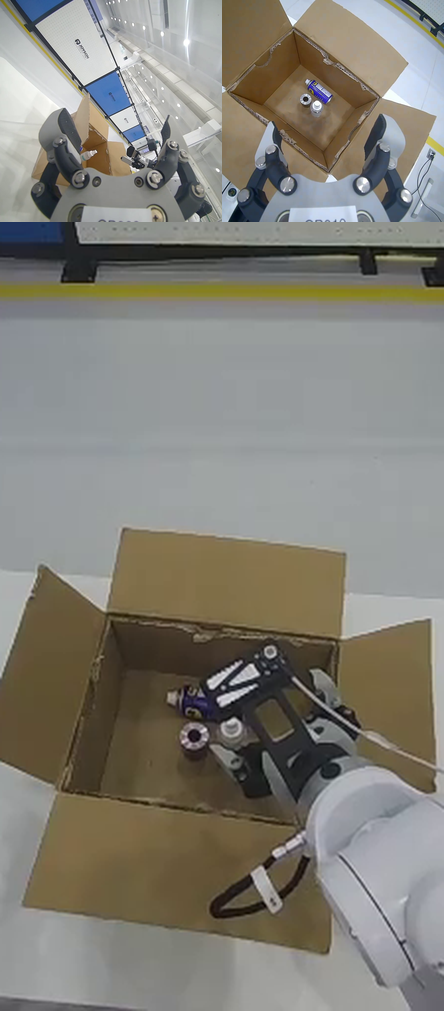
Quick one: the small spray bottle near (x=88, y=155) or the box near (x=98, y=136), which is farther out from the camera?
the box
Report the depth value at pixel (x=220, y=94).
roughly 3870 mm
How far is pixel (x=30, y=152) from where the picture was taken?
roughly 369 mm
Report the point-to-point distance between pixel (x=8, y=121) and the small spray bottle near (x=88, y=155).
roughly 338 mm
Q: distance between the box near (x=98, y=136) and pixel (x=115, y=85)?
roughly 2486 mm
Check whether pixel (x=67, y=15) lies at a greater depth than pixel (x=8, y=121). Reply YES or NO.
YES
